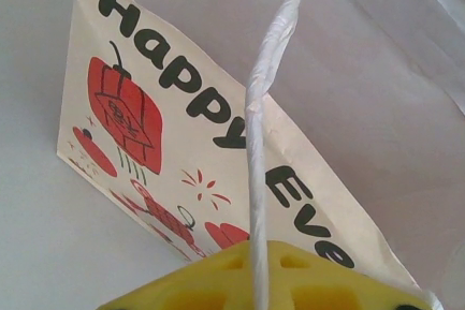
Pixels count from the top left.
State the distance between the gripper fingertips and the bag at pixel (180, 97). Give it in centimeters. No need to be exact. approx 6 cm
